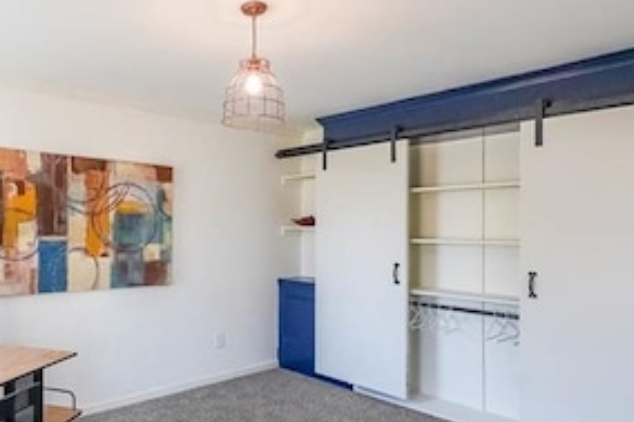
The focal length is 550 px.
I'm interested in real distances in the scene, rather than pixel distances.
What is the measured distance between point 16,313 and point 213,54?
6.95ft

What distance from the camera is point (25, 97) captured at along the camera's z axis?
347 cm

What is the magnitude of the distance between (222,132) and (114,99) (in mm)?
1143

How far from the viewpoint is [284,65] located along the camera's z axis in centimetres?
343

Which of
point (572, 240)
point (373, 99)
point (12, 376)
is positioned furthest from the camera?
point (373, 99)

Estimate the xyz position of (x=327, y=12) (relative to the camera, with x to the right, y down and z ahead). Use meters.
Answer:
(0.01, -0.91, 2.63)

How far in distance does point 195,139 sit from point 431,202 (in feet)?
6.63

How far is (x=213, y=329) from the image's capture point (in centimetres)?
474

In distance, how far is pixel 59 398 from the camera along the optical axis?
11.9 ft

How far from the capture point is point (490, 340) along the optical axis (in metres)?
4.36

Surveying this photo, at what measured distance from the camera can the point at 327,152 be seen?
492 cm

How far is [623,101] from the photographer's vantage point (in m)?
3.46

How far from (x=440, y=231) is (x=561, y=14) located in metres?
2.12

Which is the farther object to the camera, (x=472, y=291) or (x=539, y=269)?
(x=472, y=291)

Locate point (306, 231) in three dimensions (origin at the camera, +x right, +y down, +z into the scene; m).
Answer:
(-0.17, 0.21, 5.63)

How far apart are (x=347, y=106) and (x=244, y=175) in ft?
3.78

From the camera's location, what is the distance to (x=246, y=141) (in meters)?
5.10

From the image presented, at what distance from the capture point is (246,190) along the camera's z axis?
16.7ft

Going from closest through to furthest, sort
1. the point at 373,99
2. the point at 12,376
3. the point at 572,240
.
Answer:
1. the point at 12,376
2. the point at 572,240
3. the point at 373,99

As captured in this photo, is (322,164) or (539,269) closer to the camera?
(539,269)

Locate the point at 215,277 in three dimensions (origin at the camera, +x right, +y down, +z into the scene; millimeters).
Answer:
(-943, 597, 4771)

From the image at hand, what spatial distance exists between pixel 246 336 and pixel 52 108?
2639 mm
